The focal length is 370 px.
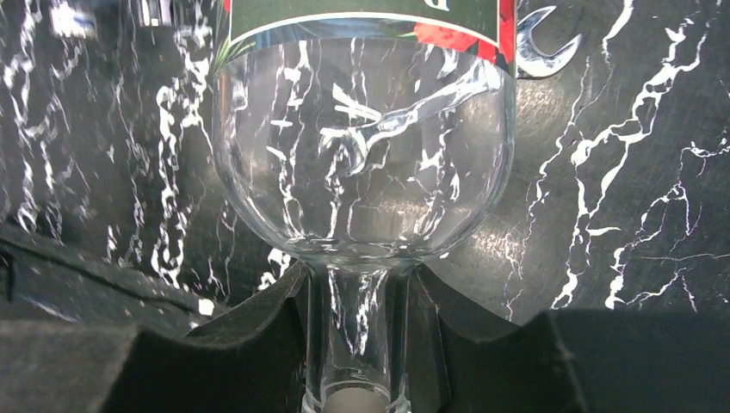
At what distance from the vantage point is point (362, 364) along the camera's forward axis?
10.9 cm

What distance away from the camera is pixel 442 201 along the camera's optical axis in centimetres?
9.3

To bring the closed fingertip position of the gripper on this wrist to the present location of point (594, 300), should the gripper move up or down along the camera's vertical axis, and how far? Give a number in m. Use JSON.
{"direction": "down", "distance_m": 0.056}

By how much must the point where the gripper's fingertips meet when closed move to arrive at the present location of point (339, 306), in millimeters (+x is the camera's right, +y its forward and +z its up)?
(-5, -44, -8)

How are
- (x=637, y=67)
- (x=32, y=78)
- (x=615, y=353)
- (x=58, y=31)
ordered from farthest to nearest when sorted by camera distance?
1. (x=32, y=78)
2. (x=58, y=31)
3. (x=637, y=67)
4. (x=615, y=353)

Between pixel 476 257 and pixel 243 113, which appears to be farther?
pixel 476 257

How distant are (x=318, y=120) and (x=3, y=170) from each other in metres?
0.581

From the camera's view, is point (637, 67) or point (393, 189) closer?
point (393, 189)

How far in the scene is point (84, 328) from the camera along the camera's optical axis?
34mm

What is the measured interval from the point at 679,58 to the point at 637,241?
0.134 m

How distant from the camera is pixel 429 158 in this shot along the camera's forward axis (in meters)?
0.089

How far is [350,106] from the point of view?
8.3 centimetres

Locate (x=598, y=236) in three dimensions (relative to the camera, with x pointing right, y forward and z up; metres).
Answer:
(0.186, 0.296, -0.021)

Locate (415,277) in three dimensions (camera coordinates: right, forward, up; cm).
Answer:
(1.5, 11.1, -2.0)

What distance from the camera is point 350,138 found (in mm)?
84

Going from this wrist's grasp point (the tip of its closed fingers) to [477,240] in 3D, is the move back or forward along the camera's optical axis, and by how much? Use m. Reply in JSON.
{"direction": "forward", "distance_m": 0.173}

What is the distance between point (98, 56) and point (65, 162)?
13.3 cm

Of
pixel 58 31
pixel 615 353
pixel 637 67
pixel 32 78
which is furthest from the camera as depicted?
pixel 32 78

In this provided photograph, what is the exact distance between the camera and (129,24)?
14.65 inches

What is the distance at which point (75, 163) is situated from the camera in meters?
0.428

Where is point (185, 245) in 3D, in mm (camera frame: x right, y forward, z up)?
(-198, 409, -39)

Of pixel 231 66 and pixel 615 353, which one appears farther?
pixel 231 66

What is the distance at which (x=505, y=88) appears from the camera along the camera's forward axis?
9.8 centimetres

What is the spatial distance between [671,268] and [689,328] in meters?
0.330

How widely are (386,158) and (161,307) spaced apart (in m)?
0.454

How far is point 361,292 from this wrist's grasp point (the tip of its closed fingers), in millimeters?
46

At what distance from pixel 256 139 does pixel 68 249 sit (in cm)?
51.8
